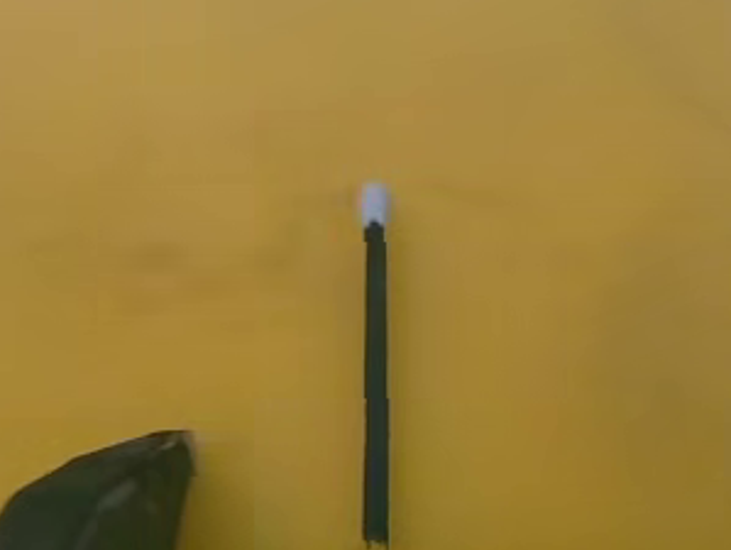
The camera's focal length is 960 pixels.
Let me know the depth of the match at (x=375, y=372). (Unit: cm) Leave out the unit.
10.9
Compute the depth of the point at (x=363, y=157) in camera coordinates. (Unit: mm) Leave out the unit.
127
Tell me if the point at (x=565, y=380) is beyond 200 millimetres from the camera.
No.
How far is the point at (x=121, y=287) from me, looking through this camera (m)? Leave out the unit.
0.117
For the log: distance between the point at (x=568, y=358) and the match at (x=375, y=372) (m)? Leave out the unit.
0.023
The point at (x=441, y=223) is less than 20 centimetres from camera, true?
Yes.
